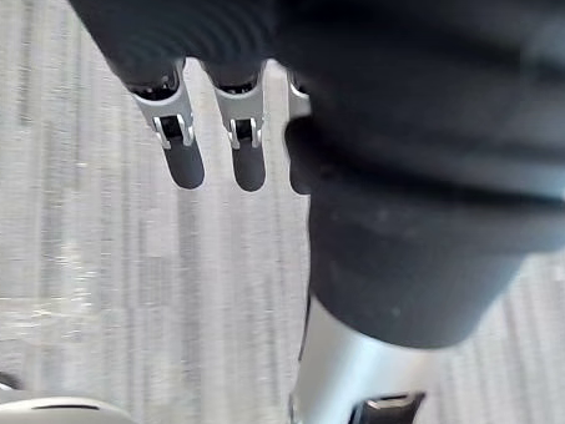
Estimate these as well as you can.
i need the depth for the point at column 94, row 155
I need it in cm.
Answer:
It's 57.4 centimetres away.
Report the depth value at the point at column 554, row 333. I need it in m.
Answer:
Close to 0.992 metres.
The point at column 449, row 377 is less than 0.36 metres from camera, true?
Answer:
no
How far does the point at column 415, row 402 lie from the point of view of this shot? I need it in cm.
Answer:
Around 7.6 centimetres.
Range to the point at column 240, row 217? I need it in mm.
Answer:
About 648 millimetres.
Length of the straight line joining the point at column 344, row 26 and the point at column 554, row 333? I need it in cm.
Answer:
The distance is about 125.1 centimetres.
